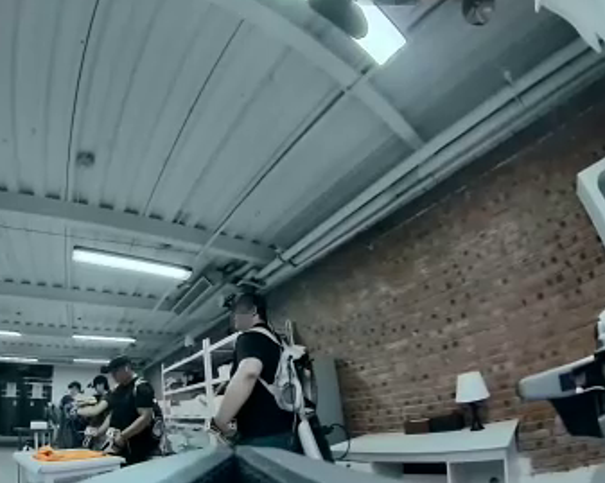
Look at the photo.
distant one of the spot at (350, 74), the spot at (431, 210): The spot at (431, 210)
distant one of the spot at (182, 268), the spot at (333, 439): The spot at (182, 268)
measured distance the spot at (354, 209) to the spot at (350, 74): 3.5 feet
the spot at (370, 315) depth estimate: 8.1 feet
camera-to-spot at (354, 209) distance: 7.8 feet
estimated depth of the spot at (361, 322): 8.2 feet
